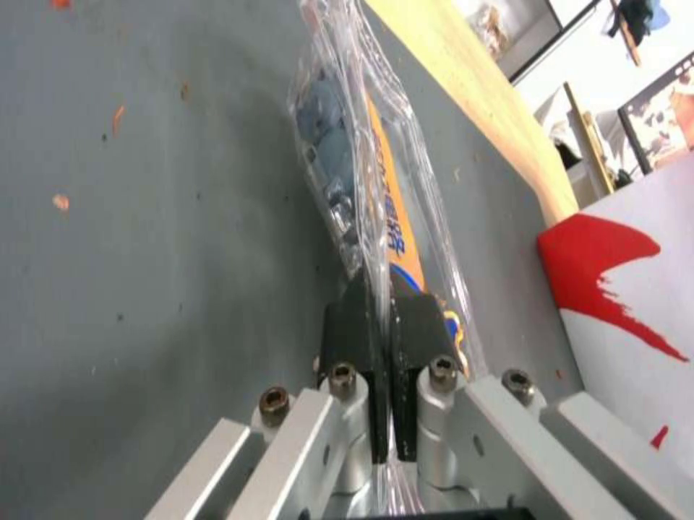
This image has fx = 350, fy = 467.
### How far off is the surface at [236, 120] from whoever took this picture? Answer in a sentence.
The camera is 154 mm from the surface at [236, 120].

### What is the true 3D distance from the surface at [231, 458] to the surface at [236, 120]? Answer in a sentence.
I'd say 115 mm.

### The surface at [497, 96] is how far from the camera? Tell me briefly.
About 506 mm.

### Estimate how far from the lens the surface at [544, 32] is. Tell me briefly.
Depth: 2897 mm.

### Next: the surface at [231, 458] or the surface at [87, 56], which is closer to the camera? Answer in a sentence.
The surface at [231, 458] is closer to the camera.

